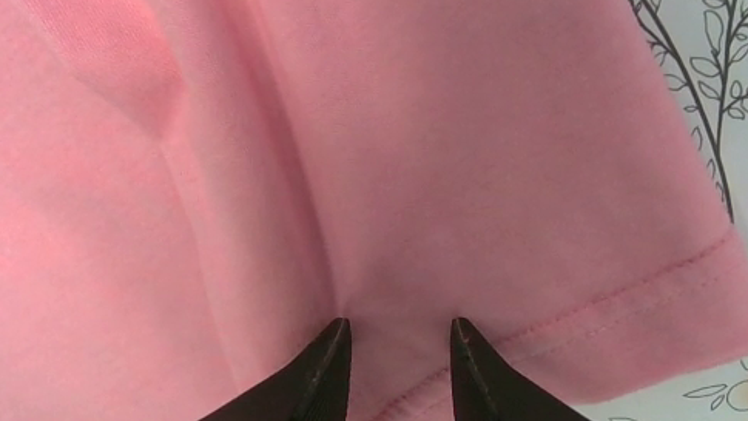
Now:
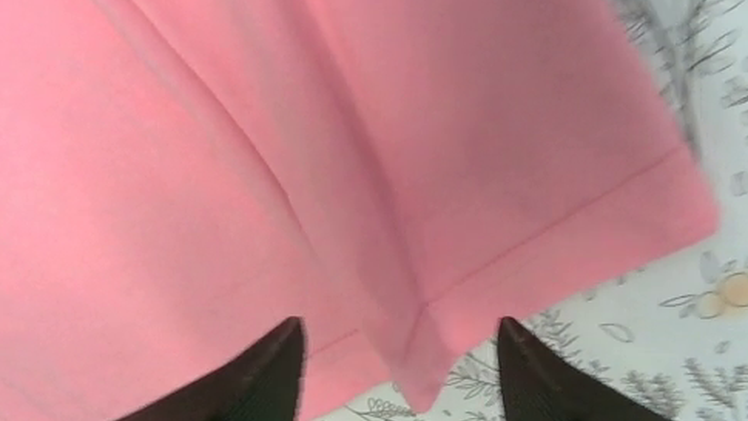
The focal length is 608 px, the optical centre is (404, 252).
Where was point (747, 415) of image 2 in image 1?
out of view
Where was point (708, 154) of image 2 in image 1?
[747, 218]
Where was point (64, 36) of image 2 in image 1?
out of view
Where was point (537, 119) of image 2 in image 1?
[521, 177]
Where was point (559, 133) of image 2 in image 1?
[550, 194]
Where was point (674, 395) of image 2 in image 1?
out of view
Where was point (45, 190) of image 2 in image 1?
out of view
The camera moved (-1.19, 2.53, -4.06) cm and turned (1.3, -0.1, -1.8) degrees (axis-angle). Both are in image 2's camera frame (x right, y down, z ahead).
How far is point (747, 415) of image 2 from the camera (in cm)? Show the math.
In image 1: out of view, so can't triangulate
Depth: about 20.7 cm
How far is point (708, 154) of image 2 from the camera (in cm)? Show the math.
In image 1: (747, 218)
Lens distortion: small
With the camera's turn undone = (747, 218) rotated by (-1.3, 0.1, 1.8) degrees = (749, 243)
Disparity in y = 243 - 154 = 89 px
Pixels from centre = 243 - 252 = -9 px
Depth = (focal length * move down - pixels from centre * move ahead) / disparity = (608 * 2.53 - (-9) * (-4.06)) / 89 = (1538.24 - 36.54) / 89 = 1501.7 / 89 = 16.9 cm
